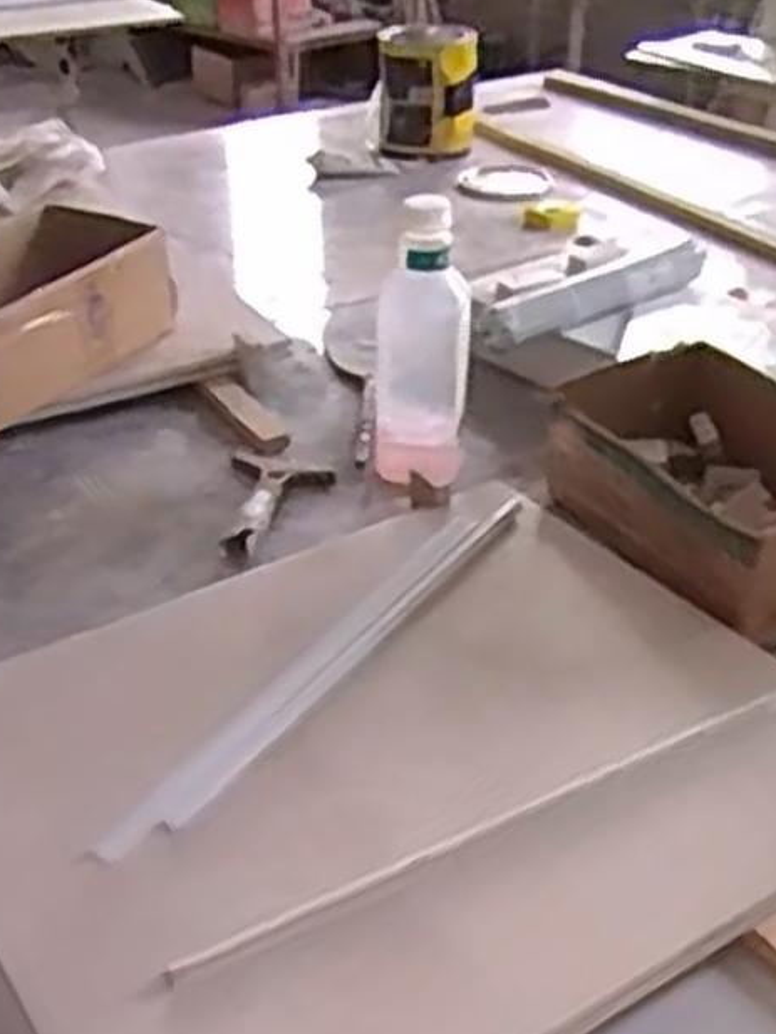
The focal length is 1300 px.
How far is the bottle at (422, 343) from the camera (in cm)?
111.4
